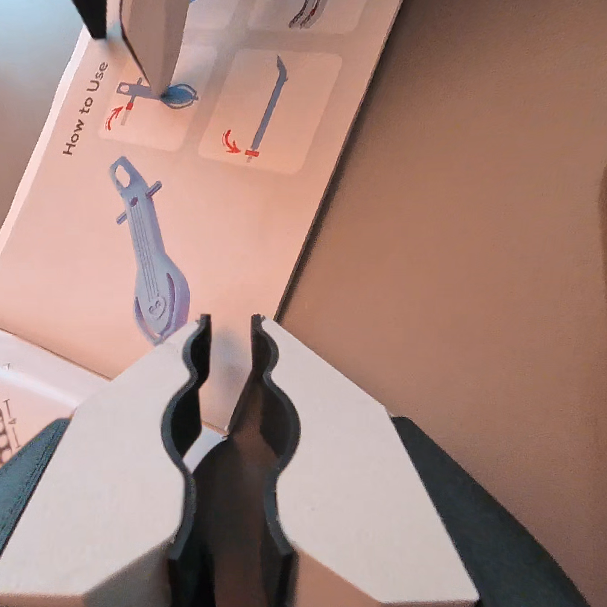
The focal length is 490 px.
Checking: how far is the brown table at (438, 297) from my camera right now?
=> 14.9 centimeters
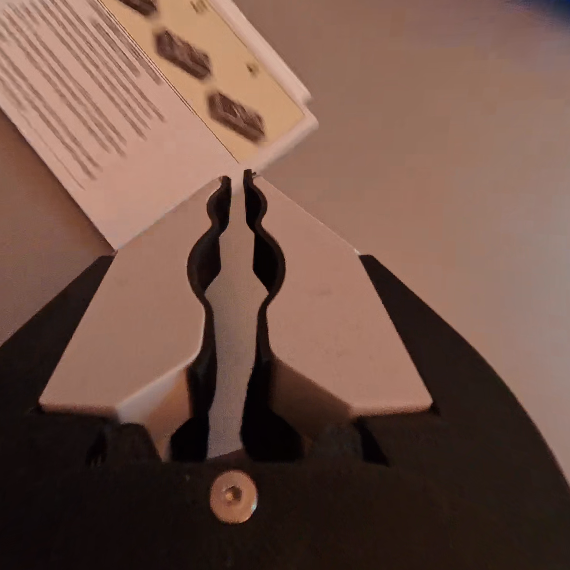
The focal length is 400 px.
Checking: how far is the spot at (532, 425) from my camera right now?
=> 7.1 centimeters
